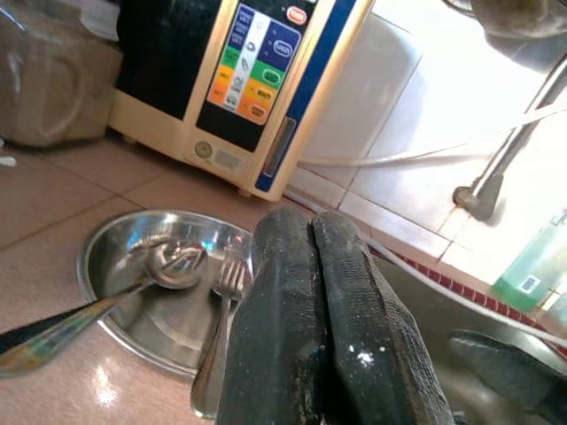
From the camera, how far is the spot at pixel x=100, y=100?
Around 356 mm.
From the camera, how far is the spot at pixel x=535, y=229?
Around 563 mm.
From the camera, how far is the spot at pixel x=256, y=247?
Around 80 mm.
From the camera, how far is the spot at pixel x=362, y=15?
Around 349 mm.
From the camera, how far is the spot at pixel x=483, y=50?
Around 494 mm.
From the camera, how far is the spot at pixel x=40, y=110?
Around 304 mm.
